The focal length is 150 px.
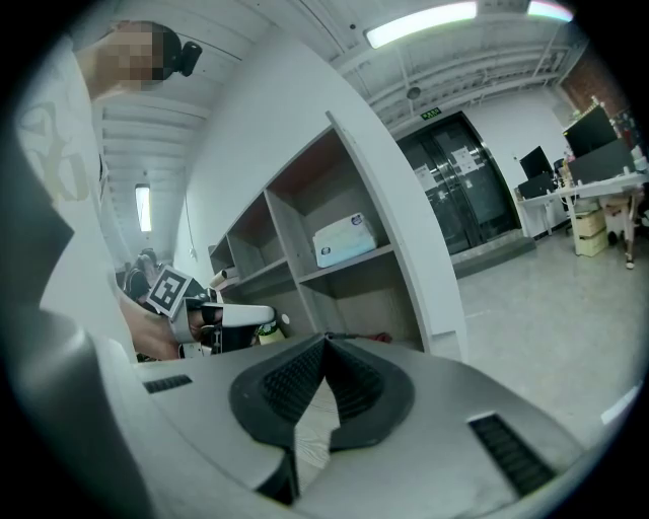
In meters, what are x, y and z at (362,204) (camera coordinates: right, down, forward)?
(0.102, -0.142, 0.400)

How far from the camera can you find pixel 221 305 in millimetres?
189

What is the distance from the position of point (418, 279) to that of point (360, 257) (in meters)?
0.186

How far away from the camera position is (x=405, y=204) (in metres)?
0.344

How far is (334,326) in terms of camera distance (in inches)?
17.61

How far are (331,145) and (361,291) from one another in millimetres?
405

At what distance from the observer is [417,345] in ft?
1.114

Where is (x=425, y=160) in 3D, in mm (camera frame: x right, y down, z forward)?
(1873, -1789, 2283)

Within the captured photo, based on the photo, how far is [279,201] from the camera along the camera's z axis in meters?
0.433

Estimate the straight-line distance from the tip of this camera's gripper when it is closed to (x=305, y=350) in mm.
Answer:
30

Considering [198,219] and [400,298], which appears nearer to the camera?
[400,298]

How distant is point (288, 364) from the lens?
6.2cm

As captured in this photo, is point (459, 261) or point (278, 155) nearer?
point (278, 155)

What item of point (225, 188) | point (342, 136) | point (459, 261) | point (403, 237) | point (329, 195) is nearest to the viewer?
point (342, 136)

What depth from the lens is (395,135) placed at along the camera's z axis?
2.109 meters

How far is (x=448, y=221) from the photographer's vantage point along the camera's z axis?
234.2cm

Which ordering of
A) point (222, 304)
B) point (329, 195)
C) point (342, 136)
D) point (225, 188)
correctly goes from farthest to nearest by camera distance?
point (225, 188) > point (329, 195) > point (342, 136) > point (222, 304)

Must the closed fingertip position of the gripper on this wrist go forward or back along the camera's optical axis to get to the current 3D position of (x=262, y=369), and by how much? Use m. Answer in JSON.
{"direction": "back", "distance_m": 0.054}

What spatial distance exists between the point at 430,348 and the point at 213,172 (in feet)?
4.840

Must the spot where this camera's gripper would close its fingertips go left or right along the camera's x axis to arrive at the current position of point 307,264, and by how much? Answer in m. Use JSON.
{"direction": "left", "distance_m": 0.044}

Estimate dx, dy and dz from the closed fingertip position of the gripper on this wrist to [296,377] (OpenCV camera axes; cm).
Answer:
(-0.8, 1.0, -4.0)

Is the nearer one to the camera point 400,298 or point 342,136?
point 342,136

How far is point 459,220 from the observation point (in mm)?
2229

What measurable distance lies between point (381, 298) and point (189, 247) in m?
2.228

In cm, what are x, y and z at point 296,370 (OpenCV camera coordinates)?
(-1.5, 5.9, 6.7)

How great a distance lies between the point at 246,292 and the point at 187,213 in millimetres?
1603

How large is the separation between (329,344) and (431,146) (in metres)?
3.552
